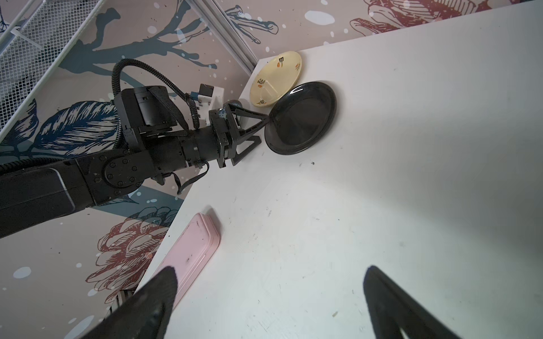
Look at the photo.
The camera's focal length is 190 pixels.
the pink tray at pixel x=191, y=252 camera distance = 36.4 centimeters
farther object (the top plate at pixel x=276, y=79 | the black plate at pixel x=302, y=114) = The top plate
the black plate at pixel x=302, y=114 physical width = 14.9 centimeters
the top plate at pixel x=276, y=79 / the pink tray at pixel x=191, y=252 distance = 41.6 centimeters
